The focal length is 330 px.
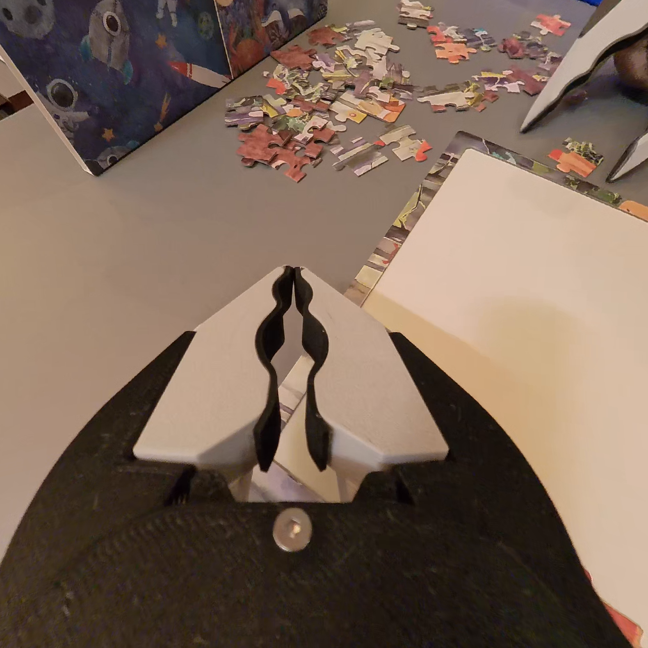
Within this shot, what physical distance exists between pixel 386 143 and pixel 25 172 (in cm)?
27.0

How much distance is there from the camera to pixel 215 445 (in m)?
0.066

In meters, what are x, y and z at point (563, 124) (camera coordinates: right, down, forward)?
(0.202, -0.171, 0.290)

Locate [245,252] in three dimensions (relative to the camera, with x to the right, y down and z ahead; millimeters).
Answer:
(-52, -47, 208)

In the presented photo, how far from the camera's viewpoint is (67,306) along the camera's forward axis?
180 millimetres

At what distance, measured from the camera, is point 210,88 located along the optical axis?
0.260 meters

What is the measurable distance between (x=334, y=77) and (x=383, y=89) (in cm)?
4.5

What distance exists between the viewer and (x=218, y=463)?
6.5 centimetres

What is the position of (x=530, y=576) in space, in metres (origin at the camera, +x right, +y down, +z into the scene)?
(0.028, 0.035, 0.050)

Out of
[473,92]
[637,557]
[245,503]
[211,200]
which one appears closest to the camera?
[245,503]

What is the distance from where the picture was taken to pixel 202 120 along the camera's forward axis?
0.252m

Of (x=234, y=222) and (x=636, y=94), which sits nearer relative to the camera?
(x=234, y=222)

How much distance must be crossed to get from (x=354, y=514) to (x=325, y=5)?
0.448m

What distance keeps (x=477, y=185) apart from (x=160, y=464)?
0.888 feet

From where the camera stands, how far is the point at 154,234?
0.206m

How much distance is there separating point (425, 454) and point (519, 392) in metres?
0.149

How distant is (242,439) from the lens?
0.223ft

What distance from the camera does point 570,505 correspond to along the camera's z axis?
17.1 cm

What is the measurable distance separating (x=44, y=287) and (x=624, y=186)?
411 mm

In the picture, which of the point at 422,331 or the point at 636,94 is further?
the point at 636,94

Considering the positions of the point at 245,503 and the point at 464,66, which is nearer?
the point at 245,503

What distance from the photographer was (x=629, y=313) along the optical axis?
0.218 metres

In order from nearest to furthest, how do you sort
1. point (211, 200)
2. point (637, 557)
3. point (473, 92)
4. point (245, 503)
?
point (245, 503)
point (637, 557)
point (211, 200)
point (473, 92)
